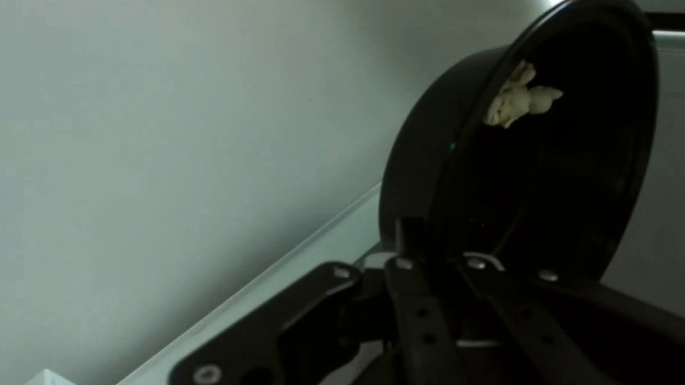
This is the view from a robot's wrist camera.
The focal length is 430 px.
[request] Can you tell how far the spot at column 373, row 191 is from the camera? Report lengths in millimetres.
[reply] The spot at column 373, row 191 sits about 316 mm away.
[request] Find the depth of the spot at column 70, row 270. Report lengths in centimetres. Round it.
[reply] Roughly 21 cm.
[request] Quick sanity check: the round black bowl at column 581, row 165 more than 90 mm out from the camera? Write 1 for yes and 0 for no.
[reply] 1
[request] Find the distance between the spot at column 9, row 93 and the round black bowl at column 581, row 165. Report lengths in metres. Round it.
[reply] That's roughly 0.27 m.
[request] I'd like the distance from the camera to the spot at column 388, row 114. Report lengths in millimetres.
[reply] About 298 mm.
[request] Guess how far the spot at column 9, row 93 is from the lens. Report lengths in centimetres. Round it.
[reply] Estimated at 17 cm.
